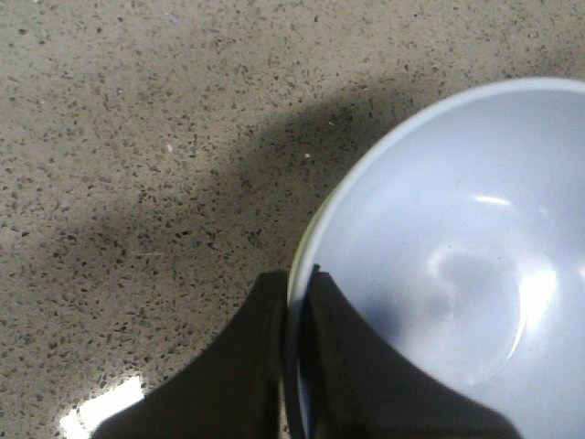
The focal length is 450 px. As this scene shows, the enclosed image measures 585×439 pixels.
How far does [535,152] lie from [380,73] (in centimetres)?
10.3

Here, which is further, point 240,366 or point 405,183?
point 405,183

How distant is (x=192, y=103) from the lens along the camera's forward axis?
0.208 meters

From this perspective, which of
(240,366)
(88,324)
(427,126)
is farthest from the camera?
(88,324)

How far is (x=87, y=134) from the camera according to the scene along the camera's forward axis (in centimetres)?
19.7

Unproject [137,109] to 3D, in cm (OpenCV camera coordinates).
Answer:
(-7.0, -4.0, 20.2)

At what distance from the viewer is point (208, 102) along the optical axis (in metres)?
0.210

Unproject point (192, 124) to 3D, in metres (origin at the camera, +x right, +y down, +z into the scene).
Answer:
(-0.047, -0.034, 0.207)

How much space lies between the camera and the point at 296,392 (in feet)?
0.341

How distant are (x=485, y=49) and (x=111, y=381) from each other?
0.806ft

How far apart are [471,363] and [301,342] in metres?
0.087

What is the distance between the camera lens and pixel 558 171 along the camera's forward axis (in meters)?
0.151

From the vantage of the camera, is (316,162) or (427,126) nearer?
(427,126)

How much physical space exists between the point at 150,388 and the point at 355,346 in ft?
0.471

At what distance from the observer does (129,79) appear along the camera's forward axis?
20.3 centimetres

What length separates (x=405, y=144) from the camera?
13.2 centimetres

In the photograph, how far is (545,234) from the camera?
0.532 ft

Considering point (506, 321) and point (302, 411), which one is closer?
point (302, 411)

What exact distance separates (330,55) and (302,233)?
90 mm

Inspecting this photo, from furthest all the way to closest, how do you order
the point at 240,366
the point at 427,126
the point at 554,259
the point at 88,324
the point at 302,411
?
the point at 88,324, the point at 554,259, the point at 427,126, the point at 302,411, the point at 240,366

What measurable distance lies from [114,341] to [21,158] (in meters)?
0.086

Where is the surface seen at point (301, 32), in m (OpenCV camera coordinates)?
(0.004, -0.083, 0.223)

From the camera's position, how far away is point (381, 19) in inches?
9.17
